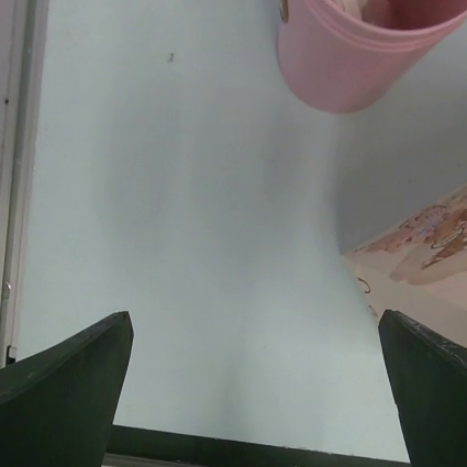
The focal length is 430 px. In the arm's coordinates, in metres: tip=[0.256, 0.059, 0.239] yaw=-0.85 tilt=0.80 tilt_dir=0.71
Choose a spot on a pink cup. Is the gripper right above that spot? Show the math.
Pink cup: pixel (341, 60)
Going straight down, the gripper lands at: (254, 266)
Error right in the picture ≈ 0.054 m
Error up in the picture ≈ 0.132 m
Picture right, in the arm's axes = (cos(yaw), sin(yaw)) = (cos(-0.85), sin(-0.85)) = (0.660, -0.751)
Picture up, in the arm's axes = (-sin(yaw), cos(yaw)) = (0.751, 0.660)
Move = error right · picture right + error up · picture up = 0.054 · (0.660, -0.751) + 0.132 · (0.751, 0.660) = (0.135, 0.047) m
New position = tip + move = (0.256, 0.059) + (0.135, 0.047) = (0.391, 0.106) m
Distance to move = √(0.135² + 0.047²) = 0.143 m
Lined up (within 0.02 m)? 0.143 ≥ 0.02, so no
